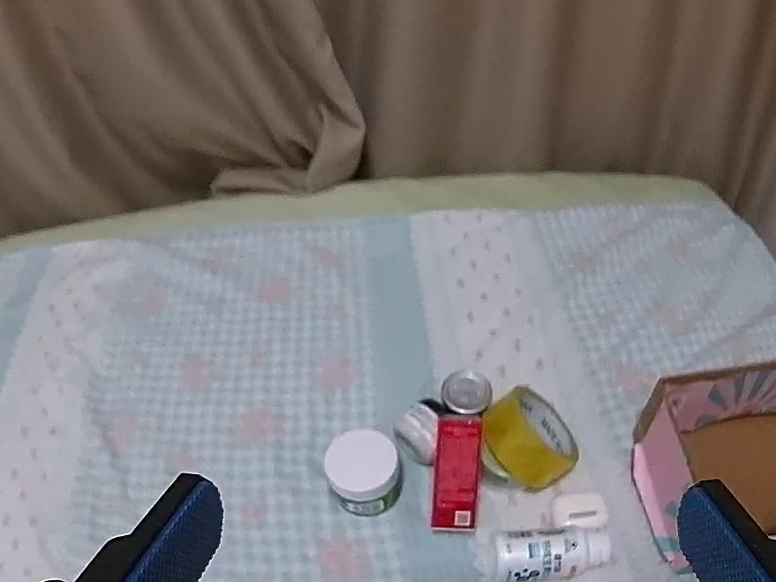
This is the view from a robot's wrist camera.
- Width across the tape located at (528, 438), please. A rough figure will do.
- roughly 10 cm
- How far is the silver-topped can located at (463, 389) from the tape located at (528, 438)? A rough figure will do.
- roughly 10 cm
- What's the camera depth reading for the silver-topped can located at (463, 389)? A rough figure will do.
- roughly 56 cm
